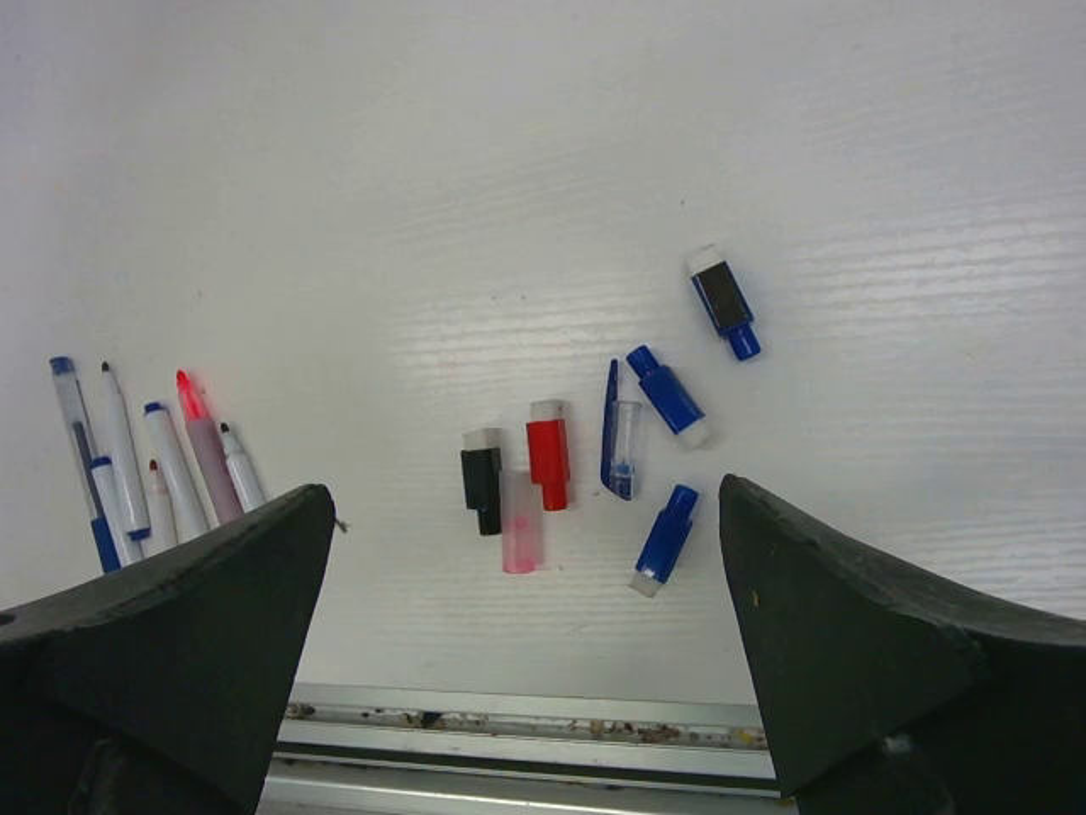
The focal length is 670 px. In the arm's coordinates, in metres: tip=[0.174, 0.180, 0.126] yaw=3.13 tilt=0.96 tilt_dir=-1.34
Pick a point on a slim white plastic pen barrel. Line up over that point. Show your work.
Slim white plastic pen barrel: pixel (119, 433)
Spot straight below the gripper: (623, 477)
Gap right in the image ≈ -0.245 m
Gap up in the image ≈ 0.019 m
Image right, in the arm's axes = (cos(yaw), sin(yaw)) = (cos(3.13), sin(3.13)) = (-1.000, 0.012)
Image up, in the arm's axes = (-sin(yaw), cos(yaw)) = (-0.012, -1.000)
Move = gap right × image right + gap up × image up = -0.245 × (-1.000, 0.012) + 0.019 × (-0.012, -1.000) = (0.245, -0.022) m
Goal = tip + move = (0.174, 0.180) + (0.245, -0.022) = (0.419, 0.158) m
Length of the move = √(0.245² + (-0.022)²) = 0.246 m
Already lined up (within 0.02 m)? 0.246 ≥ 0.02, so no
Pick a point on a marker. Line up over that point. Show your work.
Marker: pixel (201, 432)
Spot straight below the gripper: (623, 477)
Gap right in the image ≈ -0.193 m
Gap up in the image ≈ 0.019 m
Image right, in the arm's axes = (cos(yaw), sin(yaw)) = (cos(3.13), sin(3.13)) = (-1.000, 0.012)
Image up, in the arm's axes = (-sin(yaw), cos(yaw)) = (-0.012, -1.000)
Move = gap right × image right + gap up × image up = -0.193 × (-1.000, 0.012) + 0.019 × (-0.012, -1.000) = (0.193, -0.021) m
Goal = tip + move = (0.174, 0.180) + (0.193, -0.021) = (0.367, 0.159) m
Length of the move = √(0.193² + (-0.021)²) = 0.194 m
Already lined up (within 0.02 m)? 0.194 ≥ 0.02, so no
